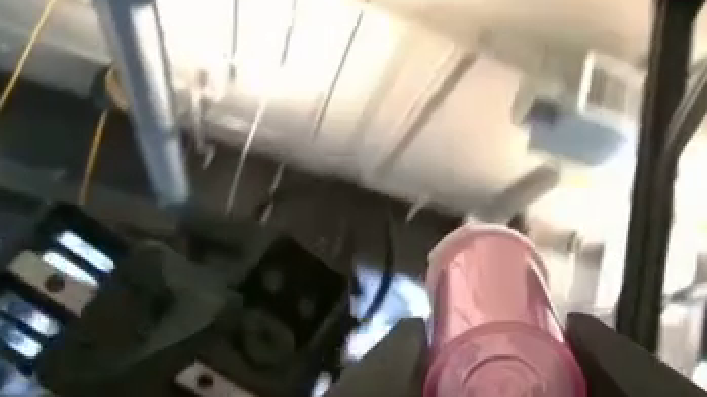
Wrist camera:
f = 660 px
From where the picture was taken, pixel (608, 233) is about 401 centimetres away.
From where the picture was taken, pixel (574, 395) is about 8 centimetres away.
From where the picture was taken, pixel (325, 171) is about 465 centimetres away.
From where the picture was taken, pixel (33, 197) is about 439 centimetres away.
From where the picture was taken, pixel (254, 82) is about 392 centimetres away.
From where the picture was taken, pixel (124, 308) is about 23 centimetres away.
